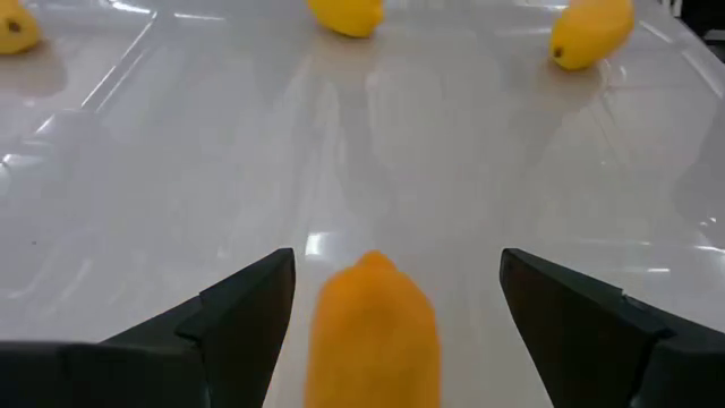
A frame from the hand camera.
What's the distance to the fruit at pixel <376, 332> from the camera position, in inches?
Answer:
4.6 in
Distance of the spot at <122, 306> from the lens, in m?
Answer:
0.169 m
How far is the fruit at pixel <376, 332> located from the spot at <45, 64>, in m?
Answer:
0.345 m
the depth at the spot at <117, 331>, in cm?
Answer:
16.2 cm
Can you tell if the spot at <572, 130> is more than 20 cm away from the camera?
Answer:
Yes
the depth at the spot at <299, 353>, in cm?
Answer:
15.9 cm
